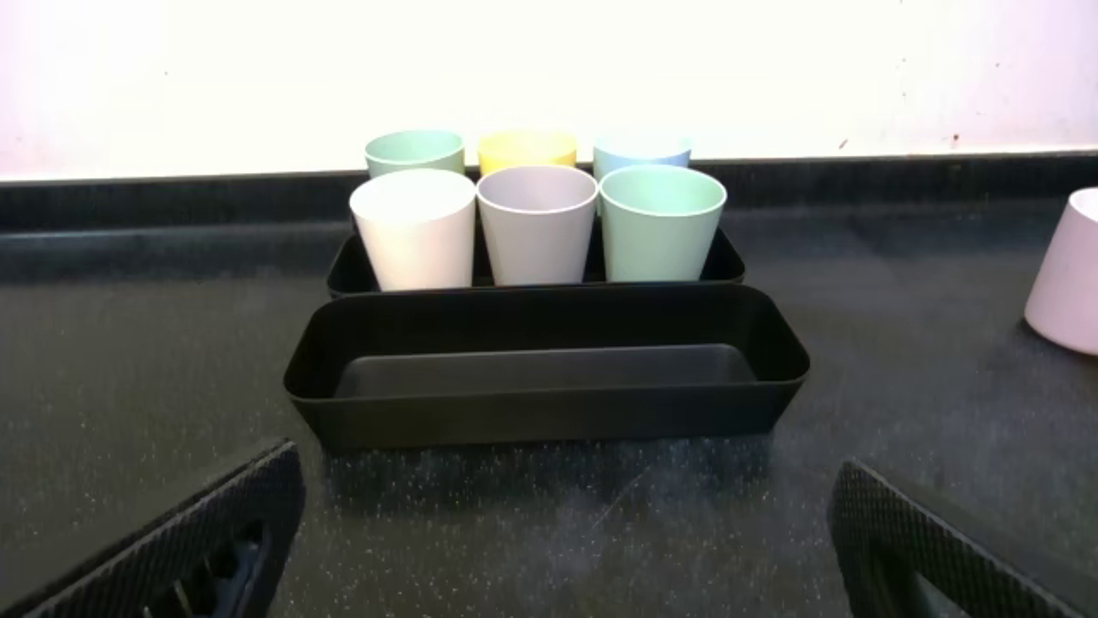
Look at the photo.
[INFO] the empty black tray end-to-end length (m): 0.27
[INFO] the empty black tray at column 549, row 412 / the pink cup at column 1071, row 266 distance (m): 0.33
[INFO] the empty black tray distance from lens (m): 0.27
